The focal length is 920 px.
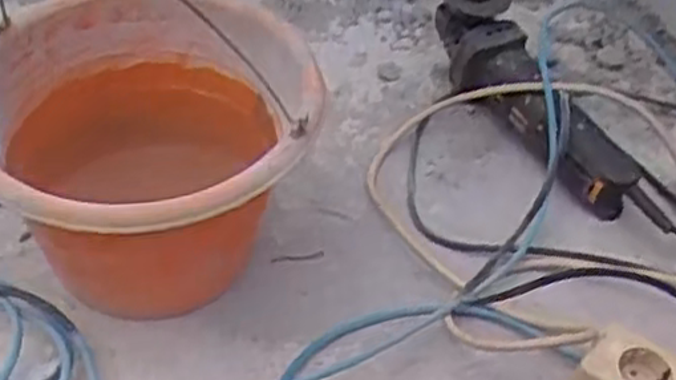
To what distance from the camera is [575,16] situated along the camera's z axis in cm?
101.8

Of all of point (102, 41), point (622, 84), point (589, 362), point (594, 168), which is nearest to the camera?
point (589, 362)

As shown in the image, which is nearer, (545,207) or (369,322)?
(369,322)

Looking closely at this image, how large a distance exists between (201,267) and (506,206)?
0.944ft

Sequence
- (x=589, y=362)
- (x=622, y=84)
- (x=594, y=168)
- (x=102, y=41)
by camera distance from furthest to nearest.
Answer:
(x=622, y=84) → (x=594, y=168) → (x=102, y=41) → (x=589, y=362)

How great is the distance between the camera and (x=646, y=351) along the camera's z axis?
0.666 m

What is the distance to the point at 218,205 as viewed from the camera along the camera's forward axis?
0.561 m

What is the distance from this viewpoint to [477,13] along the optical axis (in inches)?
33.96

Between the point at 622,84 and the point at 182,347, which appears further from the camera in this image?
the point at 622,84

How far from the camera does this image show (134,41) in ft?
2.421

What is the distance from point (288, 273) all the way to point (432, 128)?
8.75 inches

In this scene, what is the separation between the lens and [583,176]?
0.793 m

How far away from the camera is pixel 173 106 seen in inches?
29.85

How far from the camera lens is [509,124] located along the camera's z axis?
86.7cm

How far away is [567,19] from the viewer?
1.011 meters

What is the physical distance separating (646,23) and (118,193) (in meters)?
0.596

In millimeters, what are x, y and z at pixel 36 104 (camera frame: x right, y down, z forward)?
(-230, -65, 698)

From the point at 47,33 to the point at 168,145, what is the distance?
0.145m

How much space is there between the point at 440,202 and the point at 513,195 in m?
0.064

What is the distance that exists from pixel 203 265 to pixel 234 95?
172 mm

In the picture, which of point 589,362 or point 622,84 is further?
point 622,84

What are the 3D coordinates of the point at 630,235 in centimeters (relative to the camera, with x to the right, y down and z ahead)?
(25.2, 4.0, 79.3)

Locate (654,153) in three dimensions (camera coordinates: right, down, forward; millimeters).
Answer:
(302, -35, 875)
